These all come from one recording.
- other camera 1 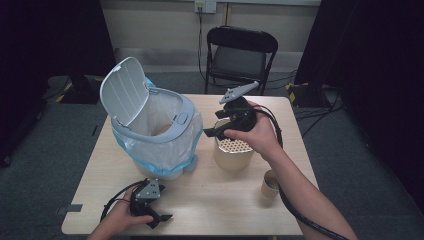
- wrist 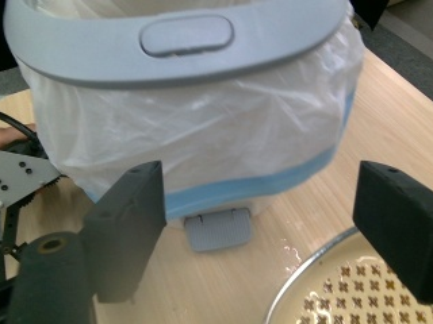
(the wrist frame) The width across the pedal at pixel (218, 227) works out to 4.0 cm.
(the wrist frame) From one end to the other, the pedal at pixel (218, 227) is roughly 6.8 cm.
